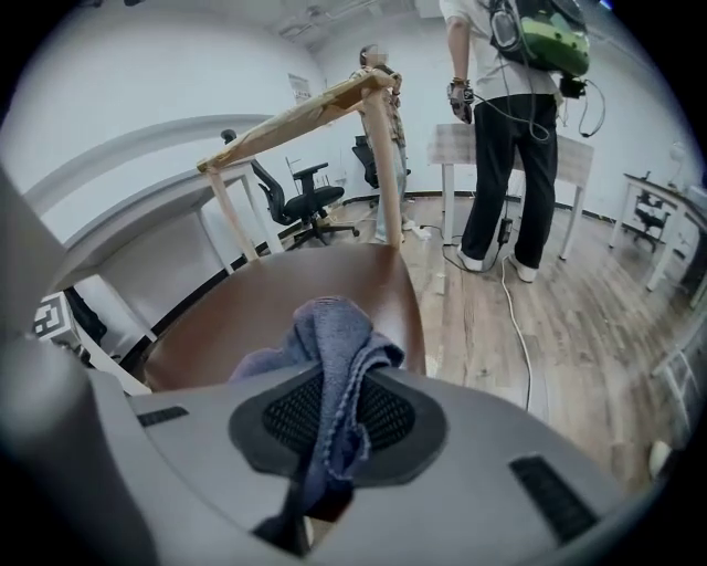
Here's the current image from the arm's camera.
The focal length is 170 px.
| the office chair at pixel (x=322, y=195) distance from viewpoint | 42 inches. |
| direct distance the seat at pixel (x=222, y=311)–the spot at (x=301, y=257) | 6 inches. |
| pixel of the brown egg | Brown egg not visible. |
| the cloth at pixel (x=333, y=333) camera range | 4 inches. |
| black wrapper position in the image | No black wrapper in this image. |
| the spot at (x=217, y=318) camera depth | 8 inches. |
